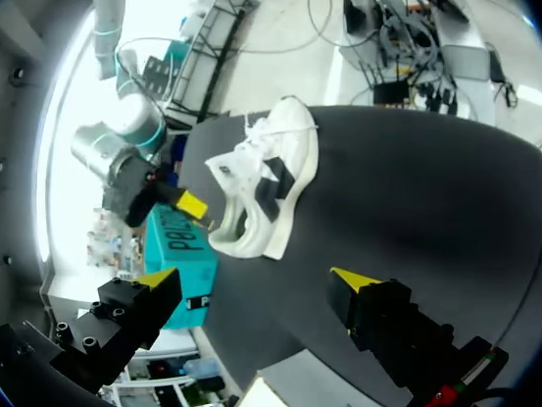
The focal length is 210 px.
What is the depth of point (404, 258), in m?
0.189
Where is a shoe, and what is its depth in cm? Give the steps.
Location: (262, 178)
Opposite edges: (214, 157), (301, 192)
Size in the image = √((301 - 214)² + (192 - 157)²) = 94 px
Physical size ≈ 14.8 cm
Distance = focal length × physical size / size in the image = 210 × 14.8 / 94 = 33.1 cm
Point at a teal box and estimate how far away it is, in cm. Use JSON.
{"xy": [174, 242], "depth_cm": 55.1}
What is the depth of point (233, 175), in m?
0.294
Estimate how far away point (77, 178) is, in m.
2.270
